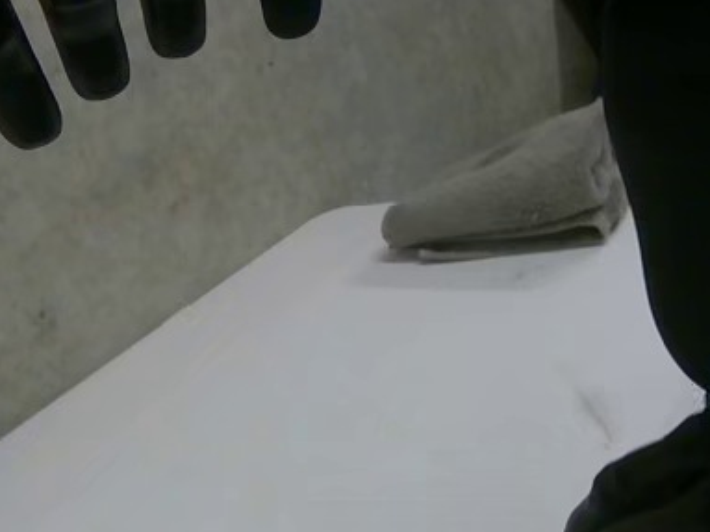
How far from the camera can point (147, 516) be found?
1.461ft

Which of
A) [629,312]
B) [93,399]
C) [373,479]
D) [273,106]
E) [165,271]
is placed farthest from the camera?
[273,106]

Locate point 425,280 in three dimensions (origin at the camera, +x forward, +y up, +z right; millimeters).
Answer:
(661, -14, 62)

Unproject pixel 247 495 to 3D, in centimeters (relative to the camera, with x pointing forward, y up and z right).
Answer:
(43.3, -14.0, -6.6)

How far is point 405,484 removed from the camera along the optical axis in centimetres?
40.1

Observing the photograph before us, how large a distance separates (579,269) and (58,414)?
473 mm

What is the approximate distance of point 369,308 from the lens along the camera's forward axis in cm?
64.2

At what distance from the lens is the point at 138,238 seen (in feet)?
2.540

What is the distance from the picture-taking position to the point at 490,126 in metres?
1.425

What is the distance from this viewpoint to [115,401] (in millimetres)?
636

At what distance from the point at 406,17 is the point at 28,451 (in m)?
0.905

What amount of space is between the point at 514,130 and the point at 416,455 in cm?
118.3

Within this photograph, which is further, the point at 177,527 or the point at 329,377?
the point at 329,377

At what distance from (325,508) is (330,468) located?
3.8 cm

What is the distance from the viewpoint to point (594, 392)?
431mm

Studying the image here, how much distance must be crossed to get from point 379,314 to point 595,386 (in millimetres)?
227

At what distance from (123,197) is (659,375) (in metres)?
0.554

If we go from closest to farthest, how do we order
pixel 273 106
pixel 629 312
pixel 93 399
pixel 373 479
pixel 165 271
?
pixel 373 479, pixel 629 312, pixel 93 399, pixel 165 271, pixel 273 106

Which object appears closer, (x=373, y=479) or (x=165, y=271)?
(x=373, y=479)

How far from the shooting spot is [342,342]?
0.595 m

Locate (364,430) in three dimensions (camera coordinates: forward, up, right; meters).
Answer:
(0.463, -0.106, 0.005)

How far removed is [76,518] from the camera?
47.0cm

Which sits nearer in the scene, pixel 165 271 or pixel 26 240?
pixel 26 240
